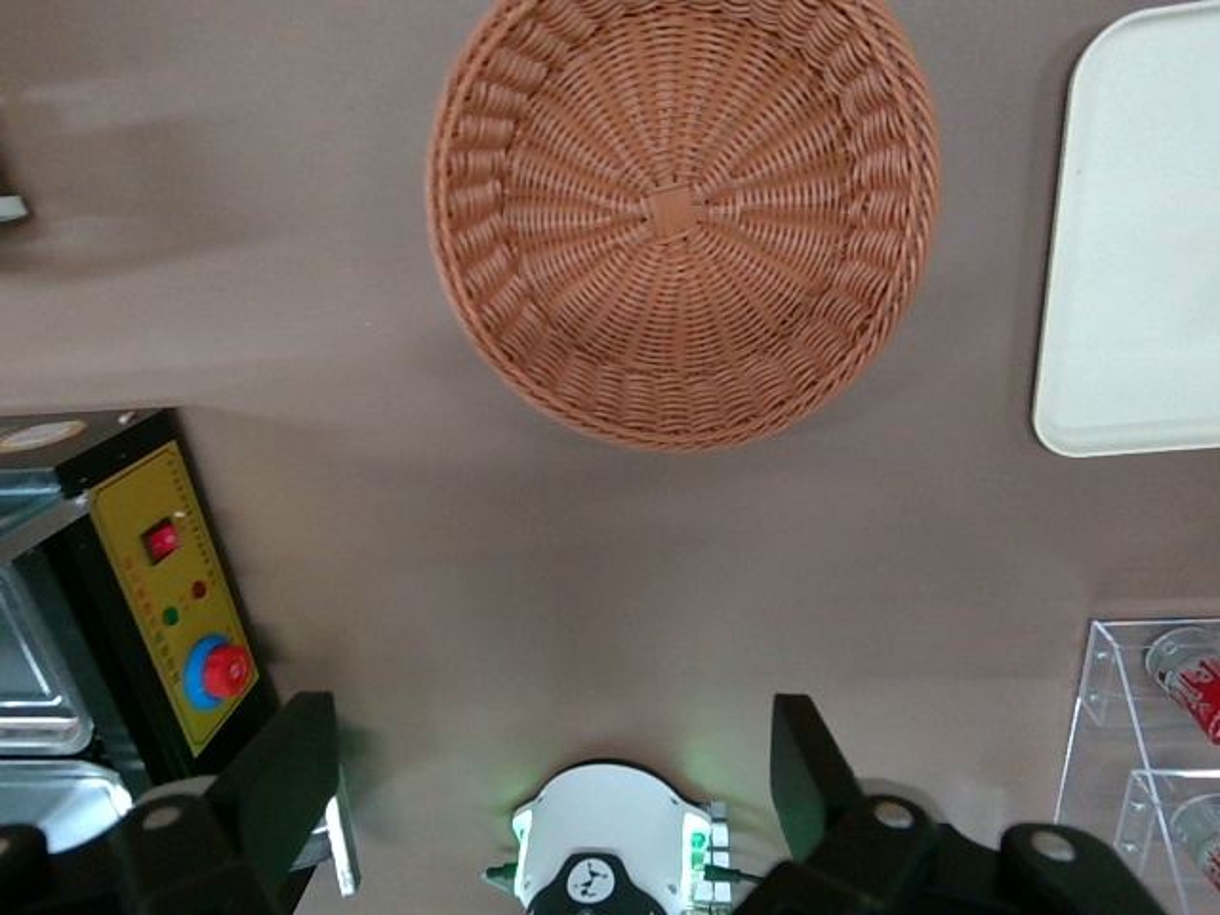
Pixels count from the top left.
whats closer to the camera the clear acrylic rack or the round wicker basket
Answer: The round wicker basket
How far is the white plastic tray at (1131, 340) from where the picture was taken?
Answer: Approximately 477mm
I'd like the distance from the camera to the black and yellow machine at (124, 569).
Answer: Approximately 508mm
